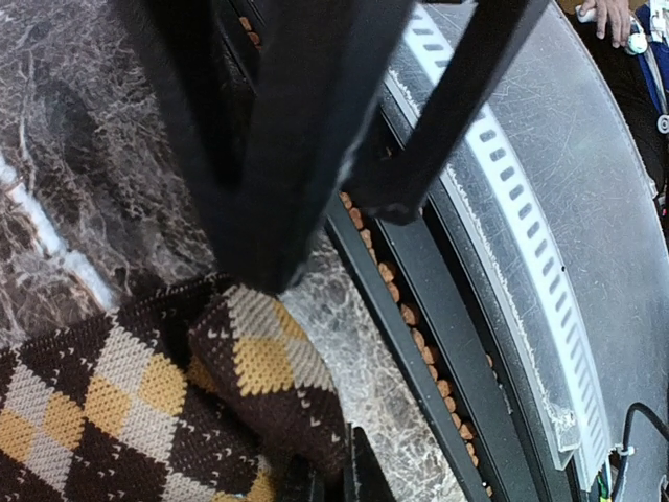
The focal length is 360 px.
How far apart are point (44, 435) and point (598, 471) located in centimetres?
29.7

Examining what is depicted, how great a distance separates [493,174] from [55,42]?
0.19 metres

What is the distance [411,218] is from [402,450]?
8.2 cm

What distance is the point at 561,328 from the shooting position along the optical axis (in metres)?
0.16

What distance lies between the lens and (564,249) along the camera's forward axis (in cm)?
17.9

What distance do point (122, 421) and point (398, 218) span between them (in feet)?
0.27

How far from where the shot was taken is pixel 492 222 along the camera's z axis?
149 mm

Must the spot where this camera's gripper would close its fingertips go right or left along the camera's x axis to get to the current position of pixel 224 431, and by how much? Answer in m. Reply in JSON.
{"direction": "left", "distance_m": 0.027}

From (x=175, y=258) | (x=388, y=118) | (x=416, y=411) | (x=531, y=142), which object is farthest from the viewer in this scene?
(x=531, y=142)

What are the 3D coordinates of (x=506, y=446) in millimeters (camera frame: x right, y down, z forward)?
(82, 88, 133)

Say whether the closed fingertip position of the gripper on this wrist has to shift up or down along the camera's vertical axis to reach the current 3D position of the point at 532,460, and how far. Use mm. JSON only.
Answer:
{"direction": "down", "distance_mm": 53}

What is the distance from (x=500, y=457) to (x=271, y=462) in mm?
113

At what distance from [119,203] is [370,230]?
8.3 centimetres

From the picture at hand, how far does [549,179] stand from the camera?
0.614ft

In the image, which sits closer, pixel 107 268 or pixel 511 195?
pixel 107 268

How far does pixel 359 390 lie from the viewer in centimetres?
10.7

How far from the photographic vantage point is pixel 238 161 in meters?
0.05

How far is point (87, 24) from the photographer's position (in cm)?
8.9

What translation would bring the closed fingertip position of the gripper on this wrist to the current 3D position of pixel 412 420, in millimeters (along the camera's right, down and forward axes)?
(28, 5, 22)

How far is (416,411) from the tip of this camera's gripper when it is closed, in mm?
38

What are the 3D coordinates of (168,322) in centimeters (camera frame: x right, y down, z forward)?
(-3.8, 1.7, 7.9)

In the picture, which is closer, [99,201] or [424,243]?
[99,201]

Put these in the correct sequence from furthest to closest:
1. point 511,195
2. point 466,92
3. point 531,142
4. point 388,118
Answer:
point 531,142
point 511,195
point 388,118
point 466,92

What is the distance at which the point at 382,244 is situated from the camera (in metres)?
0.13

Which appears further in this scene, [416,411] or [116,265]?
[416,411]

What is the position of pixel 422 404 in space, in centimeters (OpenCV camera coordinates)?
(3.5, 5.4, 11.7)

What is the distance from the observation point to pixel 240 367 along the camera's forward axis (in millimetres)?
70
